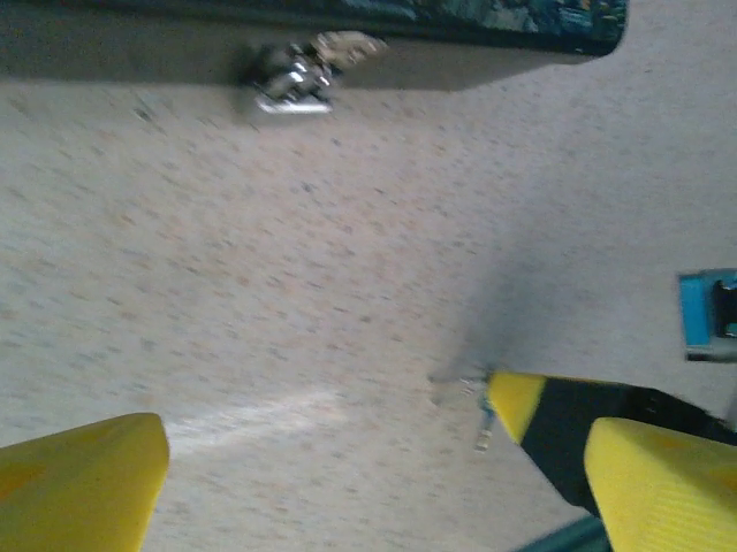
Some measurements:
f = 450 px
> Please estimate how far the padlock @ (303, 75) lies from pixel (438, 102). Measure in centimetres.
11.1cm
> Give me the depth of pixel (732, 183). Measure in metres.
0.416m
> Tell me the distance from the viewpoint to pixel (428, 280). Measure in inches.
10.0in
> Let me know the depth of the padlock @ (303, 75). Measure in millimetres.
148mm
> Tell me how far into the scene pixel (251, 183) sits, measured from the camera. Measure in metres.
0.197m
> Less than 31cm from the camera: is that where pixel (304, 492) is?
Yep
